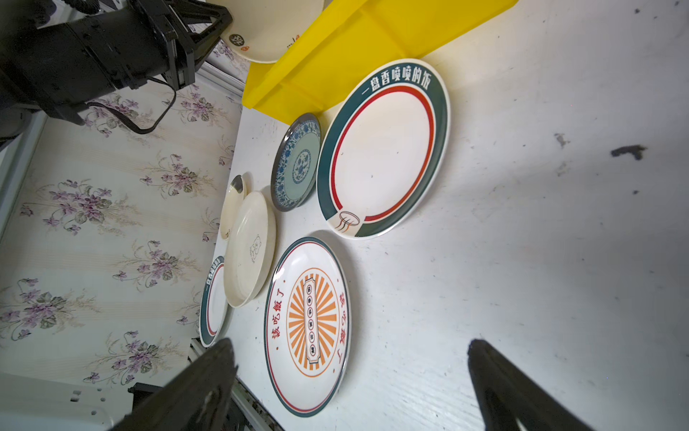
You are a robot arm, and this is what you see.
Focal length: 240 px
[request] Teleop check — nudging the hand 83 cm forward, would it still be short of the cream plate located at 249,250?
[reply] nope
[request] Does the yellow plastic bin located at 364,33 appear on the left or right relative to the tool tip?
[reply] right
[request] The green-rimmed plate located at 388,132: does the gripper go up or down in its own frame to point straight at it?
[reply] up
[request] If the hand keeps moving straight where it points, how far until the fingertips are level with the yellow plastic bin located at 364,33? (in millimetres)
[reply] roughly 214 mm
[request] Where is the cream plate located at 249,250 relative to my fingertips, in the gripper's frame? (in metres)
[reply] 0.191 m left, 0.188 m down, 0.337 m forward
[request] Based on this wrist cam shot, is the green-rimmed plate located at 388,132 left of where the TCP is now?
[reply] nope
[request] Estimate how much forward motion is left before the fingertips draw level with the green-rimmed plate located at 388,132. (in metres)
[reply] roughly 0.205 m
